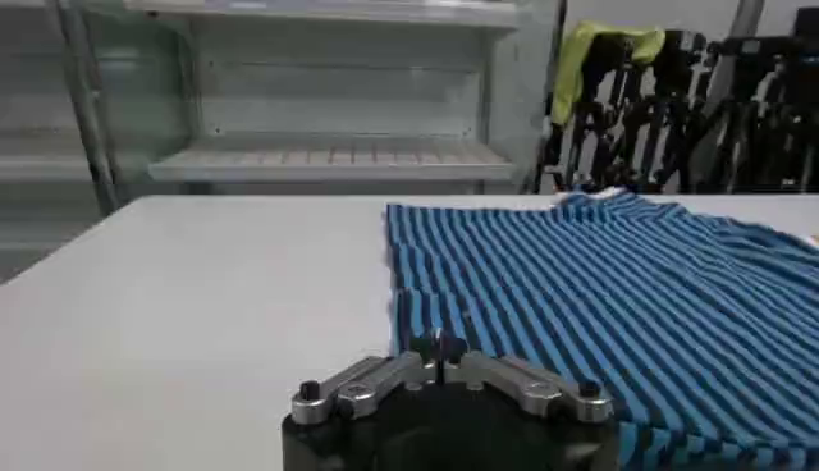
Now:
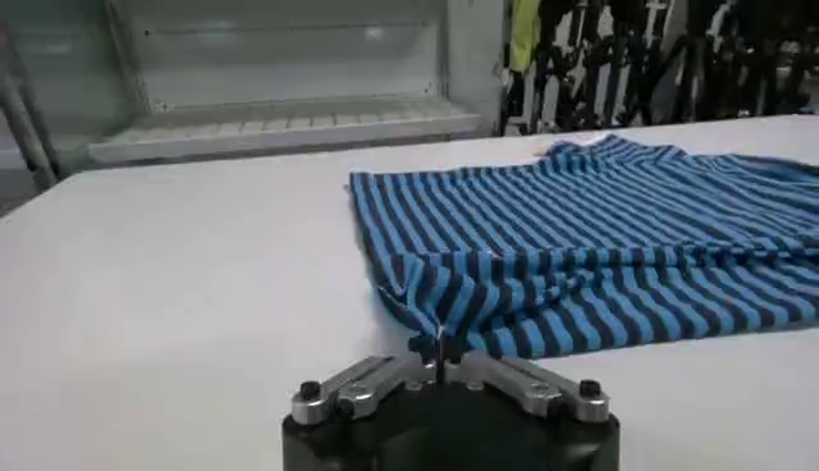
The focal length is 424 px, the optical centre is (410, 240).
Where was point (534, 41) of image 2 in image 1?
[575, 96]
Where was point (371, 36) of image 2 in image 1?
[416, 78]
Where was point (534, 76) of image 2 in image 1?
[573, 130]
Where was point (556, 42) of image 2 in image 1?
[597, 99]
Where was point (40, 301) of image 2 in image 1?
[105, 321]
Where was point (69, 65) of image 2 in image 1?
[141, 90]
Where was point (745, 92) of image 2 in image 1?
[792, 158]
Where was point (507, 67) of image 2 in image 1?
[548, 116]
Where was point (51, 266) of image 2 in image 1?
[115, 287]
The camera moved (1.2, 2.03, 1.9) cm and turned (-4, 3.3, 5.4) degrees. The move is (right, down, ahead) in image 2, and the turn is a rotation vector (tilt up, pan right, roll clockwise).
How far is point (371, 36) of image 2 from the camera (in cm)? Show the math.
Same point in image 1: (416, 78)
Lens distortion: small
With the camera's turn undone = (416, 78) rotated by (4, -3.3, -5.4) degrees = (374, 44)
Shift in y = 44 - 36 = 8 px, too small to triangulate
Depth ~ 127.0 cm
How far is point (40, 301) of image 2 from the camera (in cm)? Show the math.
Same point in image 1: (105, 321)
Lens distortion: small
With the camera's turn undone = (105, 321) rotated by (4, -3.3, -5.4) degrees = (79, 324)
Shift in x = 79 - 40 = 39 px
Pixels from centre = 79 - 410 = -331 px
Depth = (focal length * move right - pixels from centre * move ahead) / shift = (424 * 1.2 - (-331) * 1.9) / 39 = (508.8 - (-628.9)) / 39 = 1137.7 / 39 = 29.2 cm
